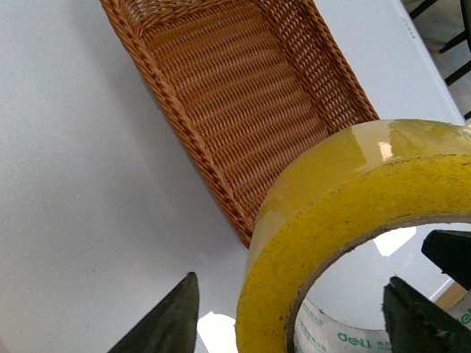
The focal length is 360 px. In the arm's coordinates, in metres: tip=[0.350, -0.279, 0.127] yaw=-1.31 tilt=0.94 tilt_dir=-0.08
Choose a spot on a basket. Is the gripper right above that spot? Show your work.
Basket: at (241, 93)
Spot straight below the gripper: (288, 287)
Error right in the picture ≈ 0.089 m, after correcting for the viewing angle (in raw pixels, the point is left of the landing spot)
Error up in the picture ≈ 0.280 m
Picture right, in the arm's axes = (cos(yaw), sin(yaw)) = (cos(-1.31), sin(-1.31)) = (0.258, -0.966)
Picture up, in the arm's axes = (-sin(yaw), cos(yaw)) = (0.966, 0.258)
Move = error right × picture right + error up × picture up = 0.089 × (0.258, -0.966) + 0.280 × (0.966, 0.258) = (0.293, -0.014) m
Target = tip + move = (0.350, -0.279) + (0.293, -0.014) = (0.643, -0.293) m
Distance to move = √(0.293² + (-0.014)²) = 0.293 m
Lined up (within 0.02 m)? 0.293 ≥ 0.02, so no
